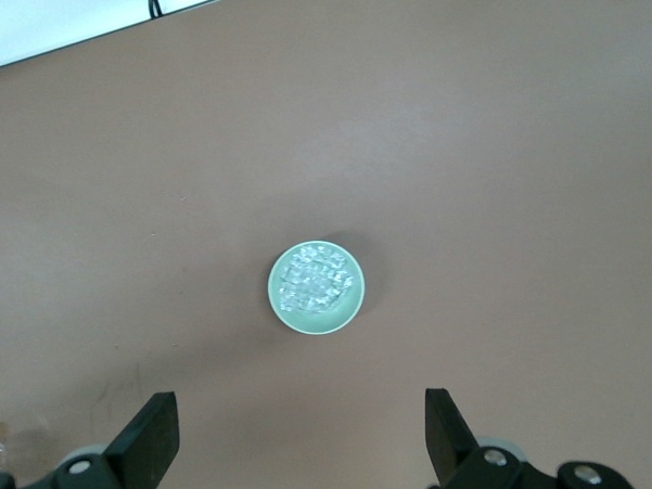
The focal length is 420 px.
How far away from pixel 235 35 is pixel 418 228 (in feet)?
1.276

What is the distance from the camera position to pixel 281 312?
1.988 ft

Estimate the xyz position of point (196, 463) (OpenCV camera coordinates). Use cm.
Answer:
(-20.7, 35.2, 67.1)

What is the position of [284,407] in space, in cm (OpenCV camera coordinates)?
(-6.5, 25.8, 66.5)

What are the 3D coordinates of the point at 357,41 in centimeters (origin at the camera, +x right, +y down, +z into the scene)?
(4.6, -29.6, 60.8)

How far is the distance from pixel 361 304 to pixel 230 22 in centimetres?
45.8

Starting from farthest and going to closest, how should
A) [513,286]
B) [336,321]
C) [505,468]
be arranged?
[513,286]
[336,321]
[505,468]

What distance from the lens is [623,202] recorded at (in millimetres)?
645

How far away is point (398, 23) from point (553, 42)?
0.234 m

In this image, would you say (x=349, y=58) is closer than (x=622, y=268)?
Yes

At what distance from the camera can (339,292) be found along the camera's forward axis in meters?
0.621

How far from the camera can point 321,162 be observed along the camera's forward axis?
0.626 metres

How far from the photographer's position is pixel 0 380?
646 millimetres

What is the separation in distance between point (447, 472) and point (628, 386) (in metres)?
0.744

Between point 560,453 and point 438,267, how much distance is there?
38.3cm

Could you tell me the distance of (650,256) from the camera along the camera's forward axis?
2.150 ft

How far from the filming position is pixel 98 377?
65.1 cm

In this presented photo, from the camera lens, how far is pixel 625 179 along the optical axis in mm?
641

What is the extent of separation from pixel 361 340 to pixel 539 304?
288mm

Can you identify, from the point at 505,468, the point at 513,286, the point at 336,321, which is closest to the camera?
the point at 505,468

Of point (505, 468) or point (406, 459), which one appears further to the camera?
point (406, 459)

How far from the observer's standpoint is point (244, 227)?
2.077ft

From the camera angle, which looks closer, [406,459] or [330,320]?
[330,320]
